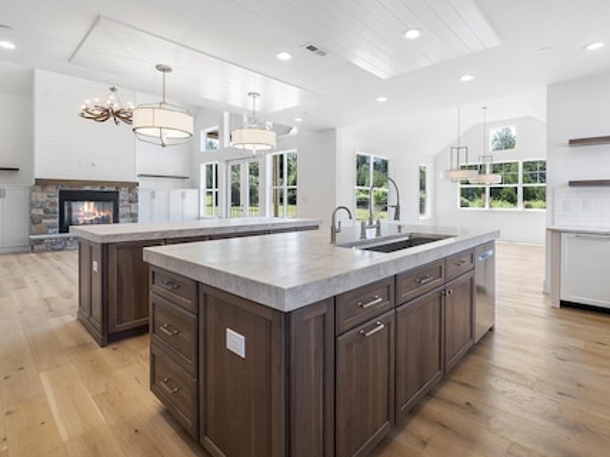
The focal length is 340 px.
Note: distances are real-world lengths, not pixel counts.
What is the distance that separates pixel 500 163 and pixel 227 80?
783cm

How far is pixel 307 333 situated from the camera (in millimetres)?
1279

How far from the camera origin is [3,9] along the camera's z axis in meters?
2.51

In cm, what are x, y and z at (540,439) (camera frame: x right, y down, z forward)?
(120, 106, 175)

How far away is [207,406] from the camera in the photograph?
1653 mm

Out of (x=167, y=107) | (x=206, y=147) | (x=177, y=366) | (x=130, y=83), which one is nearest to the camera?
(x=177, y=366)

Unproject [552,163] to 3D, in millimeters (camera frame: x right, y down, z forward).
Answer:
(3023, -798, 3917)

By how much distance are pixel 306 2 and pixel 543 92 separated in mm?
5508

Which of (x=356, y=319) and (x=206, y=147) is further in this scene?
(x=206, y=147)

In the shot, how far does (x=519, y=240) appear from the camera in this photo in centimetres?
859

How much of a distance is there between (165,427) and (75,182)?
7853 mm

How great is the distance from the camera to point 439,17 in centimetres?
232

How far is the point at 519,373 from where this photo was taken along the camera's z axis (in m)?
2.36

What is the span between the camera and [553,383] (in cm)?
223

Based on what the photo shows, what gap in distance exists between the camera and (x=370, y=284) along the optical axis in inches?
61.1

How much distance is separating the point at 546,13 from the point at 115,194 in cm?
918

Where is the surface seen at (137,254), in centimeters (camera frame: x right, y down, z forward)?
(-138, 20, 303)

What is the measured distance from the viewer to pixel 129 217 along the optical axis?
9086 millimetres

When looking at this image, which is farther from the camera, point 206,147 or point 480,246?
point 206,147

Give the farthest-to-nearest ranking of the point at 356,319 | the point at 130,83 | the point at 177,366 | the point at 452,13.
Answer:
the point at 130,83
the point at 452,13
the point at 177,366
the point at 356,319

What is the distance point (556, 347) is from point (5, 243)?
384 inches

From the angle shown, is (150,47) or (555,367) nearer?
(555,367)

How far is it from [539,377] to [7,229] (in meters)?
9.62
